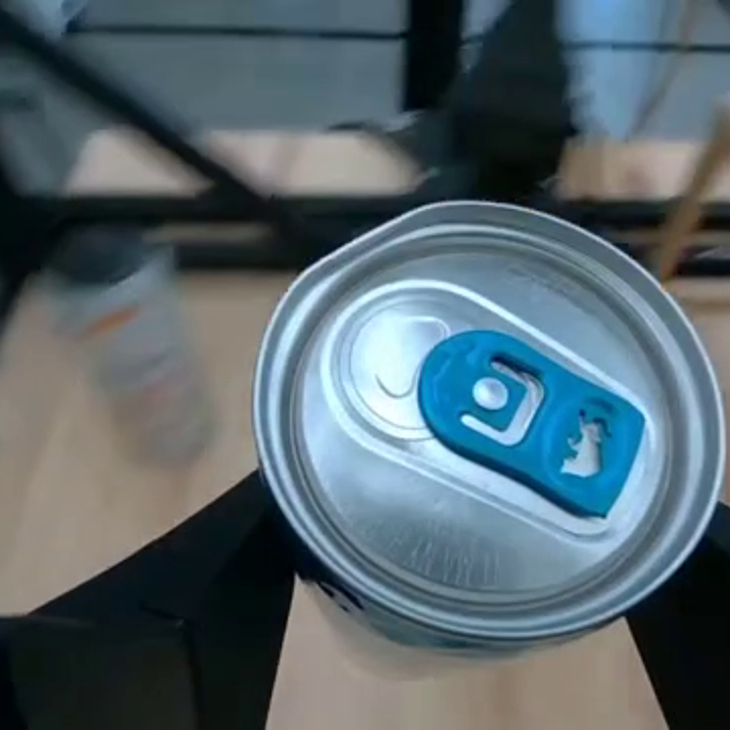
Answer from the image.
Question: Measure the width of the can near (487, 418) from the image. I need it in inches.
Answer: Looks like 2.1 inches.

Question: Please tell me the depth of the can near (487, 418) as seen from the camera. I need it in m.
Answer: Estimated at 0.075 meters.

